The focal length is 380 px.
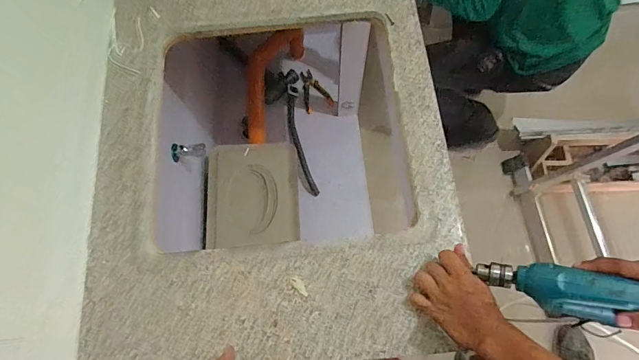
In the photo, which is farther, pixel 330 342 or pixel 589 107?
pixel 589 107

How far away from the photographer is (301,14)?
0.730 m

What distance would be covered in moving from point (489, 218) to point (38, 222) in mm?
1597

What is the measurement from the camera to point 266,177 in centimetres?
111.0

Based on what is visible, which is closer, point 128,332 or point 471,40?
point 128,332

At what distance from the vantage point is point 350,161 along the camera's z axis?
4.654ft

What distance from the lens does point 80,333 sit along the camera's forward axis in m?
0.556

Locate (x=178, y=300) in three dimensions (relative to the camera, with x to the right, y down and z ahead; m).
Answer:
(-0.210, 0.180, 0.573)

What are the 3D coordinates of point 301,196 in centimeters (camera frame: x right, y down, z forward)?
(-6.4, 6.1, 139.6)

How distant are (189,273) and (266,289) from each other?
0.120 metres

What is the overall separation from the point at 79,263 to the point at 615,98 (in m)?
2.433

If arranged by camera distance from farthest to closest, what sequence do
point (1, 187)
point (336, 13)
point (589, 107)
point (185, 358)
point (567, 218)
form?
point (589, 107), point (567, 218), point (336, 13), point (185, 358), point (1, 187)

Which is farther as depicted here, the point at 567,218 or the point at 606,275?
the point at 567,218

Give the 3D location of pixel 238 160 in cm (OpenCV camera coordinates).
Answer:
(-23.7, -5.7, 112.3)

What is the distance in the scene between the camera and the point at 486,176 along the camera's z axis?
1.676 meters

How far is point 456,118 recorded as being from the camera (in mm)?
1429

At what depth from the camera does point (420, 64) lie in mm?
694

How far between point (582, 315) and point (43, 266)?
712mm

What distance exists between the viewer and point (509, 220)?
5.167 feet

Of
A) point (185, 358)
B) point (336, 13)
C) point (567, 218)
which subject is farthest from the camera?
point (567, 218)

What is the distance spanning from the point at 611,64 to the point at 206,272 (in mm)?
2280

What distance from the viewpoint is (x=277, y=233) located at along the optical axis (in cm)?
107.0

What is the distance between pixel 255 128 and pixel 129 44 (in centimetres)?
57.3
